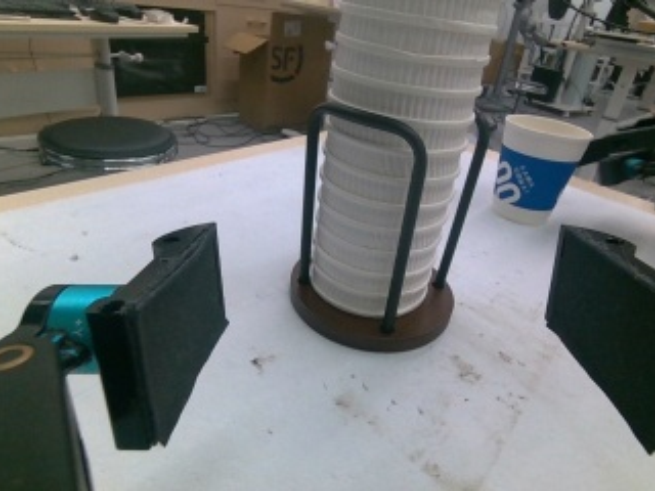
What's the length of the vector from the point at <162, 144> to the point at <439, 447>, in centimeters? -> approximately 111.1 cm
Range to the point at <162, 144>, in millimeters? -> approximately 1146 mm
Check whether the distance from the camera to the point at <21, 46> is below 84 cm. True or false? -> false
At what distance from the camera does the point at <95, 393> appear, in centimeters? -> approximately 21.1 cm
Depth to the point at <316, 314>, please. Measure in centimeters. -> approximately 26.1 cm
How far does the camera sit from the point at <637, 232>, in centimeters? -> approximately 45.0 cm
